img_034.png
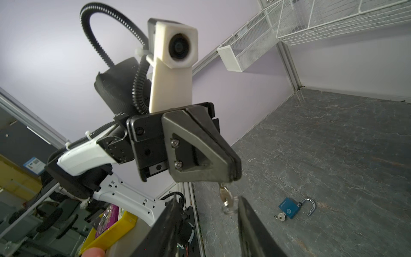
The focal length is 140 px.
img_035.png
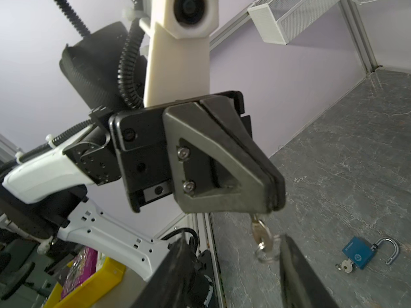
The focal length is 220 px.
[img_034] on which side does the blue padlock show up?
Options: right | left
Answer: right
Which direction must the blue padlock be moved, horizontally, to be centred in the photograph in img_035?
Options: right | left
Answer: left
